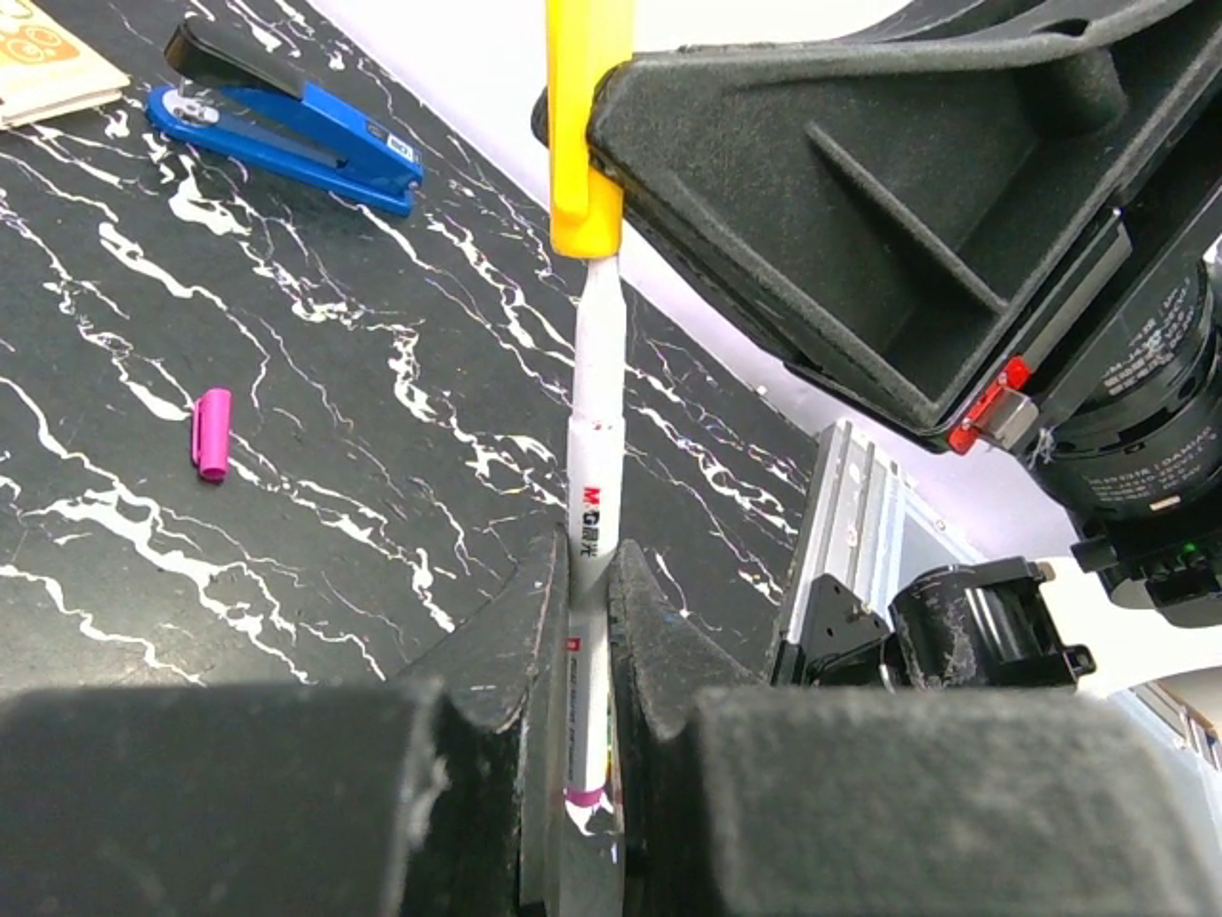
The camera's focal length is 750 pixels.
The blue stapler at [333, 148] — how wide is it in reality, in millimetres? About 54 mm.
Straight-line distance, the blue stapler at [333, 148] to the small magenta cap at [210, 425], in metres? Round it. 0.21 m
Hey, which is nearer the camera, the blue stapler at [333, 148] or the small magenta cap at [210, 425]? It's the small magenta cap.
